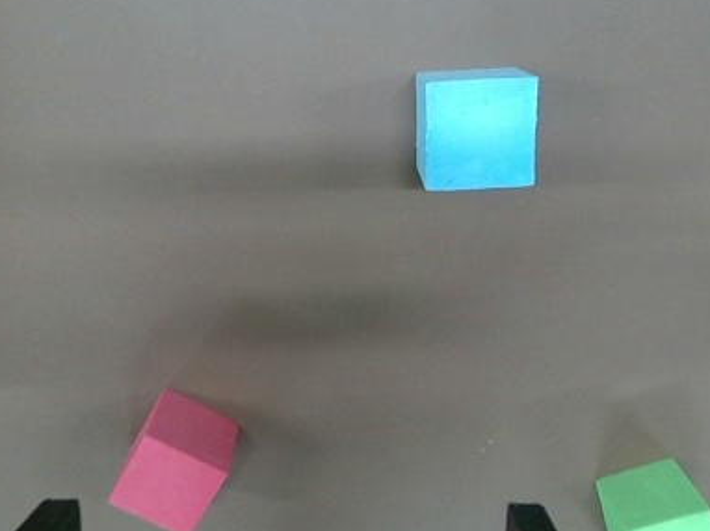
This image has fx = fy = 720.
1. With depth held fixed, what translation aligns the gripper with the blue block at <478, 114> in meters?
Move the gripper 0.083 meters right and 0.114 meters up.
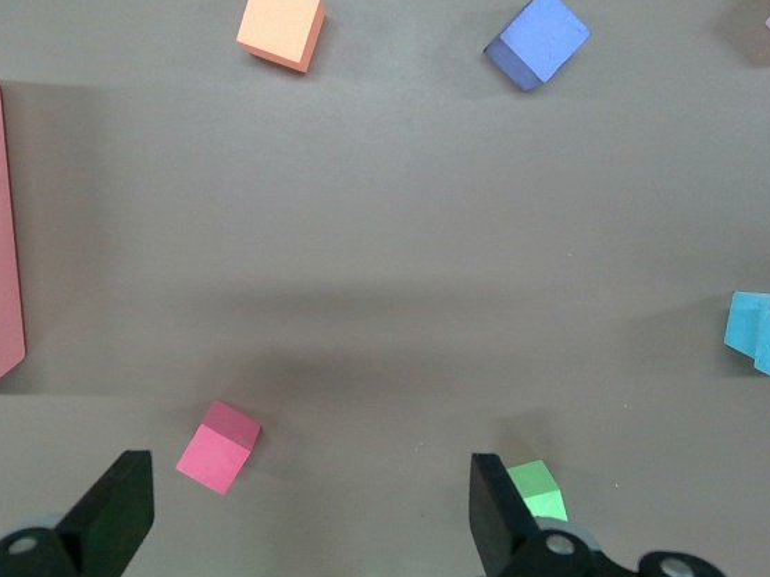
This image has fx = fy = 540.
2. With depth held fixed, what translation aligns the gripper with the block at <545, 34> in meters?
Move the gripper 0.185 meters right and 0.235 meters up.
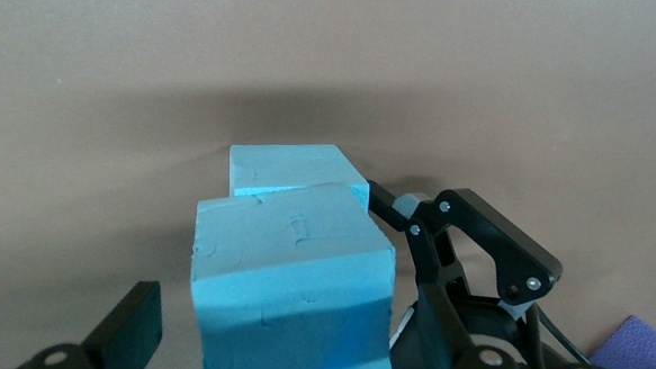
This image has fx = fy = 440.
3. With depth held fixed, what translation aligns the gripper with the block at <294, 276> in meters?
Move the gripper 0.003 meters right and 0.021 meters up.
